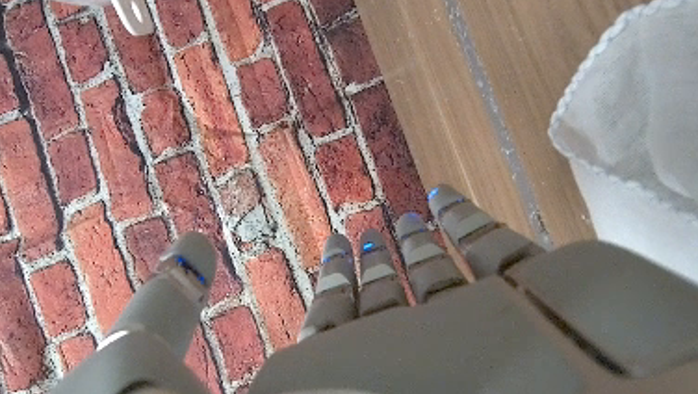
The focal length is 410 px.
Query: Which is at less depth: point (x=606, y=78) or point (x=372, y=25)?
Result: point (x=606, y=78)
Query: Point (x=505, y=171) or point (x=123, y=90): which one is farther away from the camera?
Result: Point (x=123, y=90) is deeper.
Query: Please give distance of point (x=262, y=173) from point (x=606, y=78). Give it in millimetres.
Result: They're about 438 millimeters apart.
